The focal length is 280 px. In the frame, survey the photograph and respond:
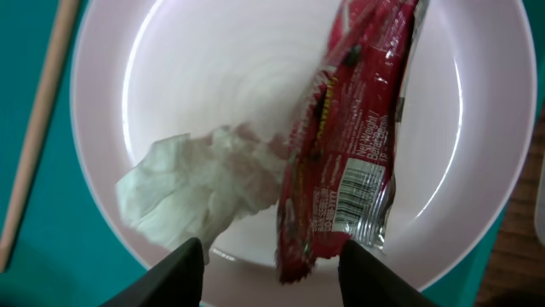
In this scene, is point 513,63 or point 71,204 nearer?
point 513,63

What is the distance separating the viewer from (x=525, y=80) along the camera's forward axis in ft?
0.331

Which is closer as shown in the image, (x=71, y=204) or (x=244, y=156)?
(x=244, y=156)

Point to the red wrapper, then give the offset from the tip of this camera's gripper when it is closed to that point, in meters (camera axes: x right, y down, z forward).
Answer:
(349,128), offset (0.032, -0.044, 0.015)

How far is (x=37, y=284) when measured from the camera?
16.5 centimetres

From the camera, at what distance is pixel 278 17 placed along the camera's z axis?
0.417 ft

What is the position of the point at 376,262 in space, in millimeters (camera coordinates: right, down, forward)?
(29, 30, 75)

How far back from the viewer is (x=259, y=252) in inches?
5.35

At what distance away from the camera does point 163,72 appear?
0.135m

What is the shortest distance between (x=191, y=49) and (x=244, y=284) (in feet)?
0.380

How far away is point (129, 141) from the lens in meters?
0.138

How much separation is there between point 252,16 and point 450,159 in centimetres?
10.8

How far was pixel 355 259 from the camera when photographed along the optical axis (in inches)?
3.06

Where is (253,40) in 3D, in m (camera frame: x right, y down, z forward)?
(-0.008, -0.052, 0.129)

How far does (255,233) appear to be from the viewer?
13.6 cm

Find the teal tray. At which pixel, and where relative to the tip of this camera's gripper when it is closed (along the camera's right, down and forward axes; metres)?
(35, 247), offset (-0.140, 0.022, 0.069)

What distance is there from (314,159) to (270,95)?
4.3cm

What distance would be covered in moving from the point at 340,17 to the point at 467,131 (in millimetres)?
72

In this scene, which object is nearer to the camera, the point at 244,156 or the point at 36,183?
the point at 244,156

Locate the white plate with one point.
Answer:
(213, 69)
